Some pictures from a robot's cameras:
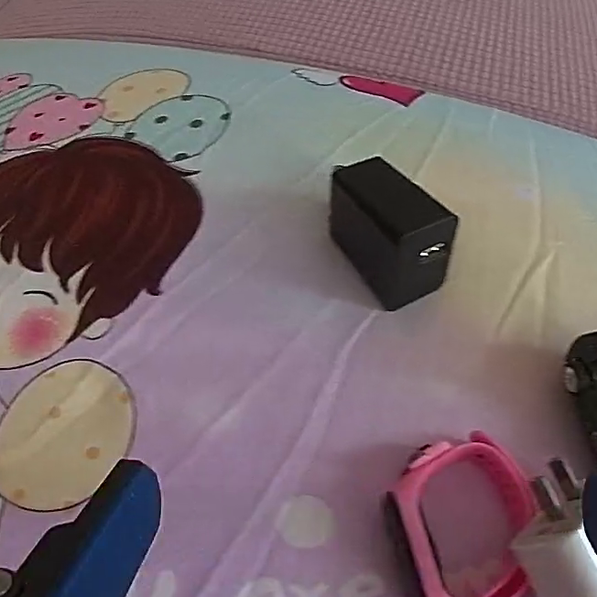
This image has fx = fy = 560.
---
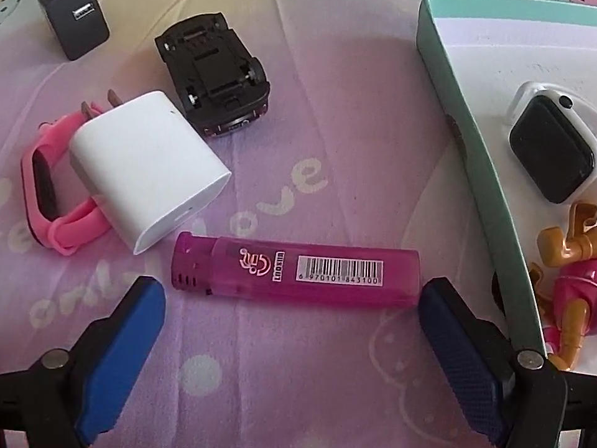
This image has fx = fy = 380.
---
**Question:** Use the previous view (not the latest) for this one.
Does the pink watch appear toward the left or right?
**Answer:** Right.

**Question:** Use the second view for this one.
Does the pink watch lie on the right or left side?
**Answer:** Left.

